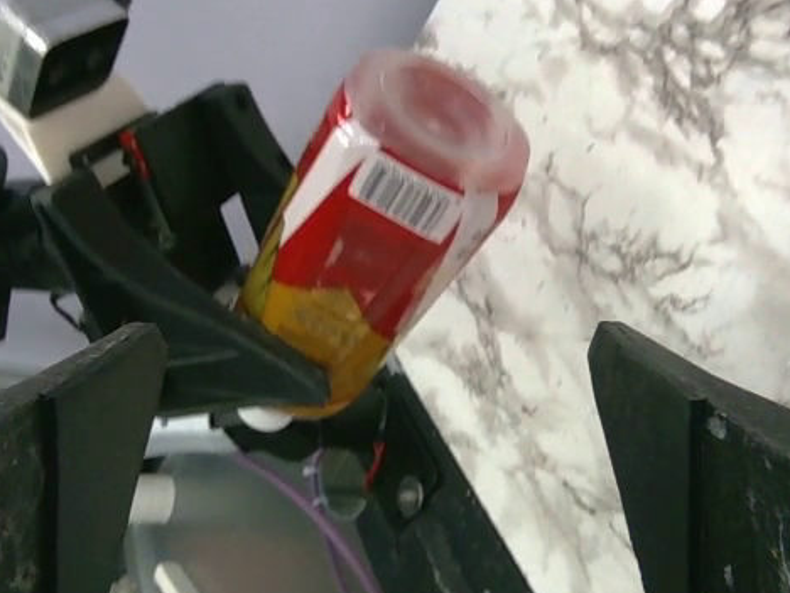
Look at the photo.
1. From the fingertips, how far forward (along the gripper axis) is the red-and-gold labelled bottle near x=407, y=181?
7.0 cm
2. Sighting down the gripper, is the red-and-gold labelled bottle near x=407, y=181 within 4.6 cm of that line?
yes
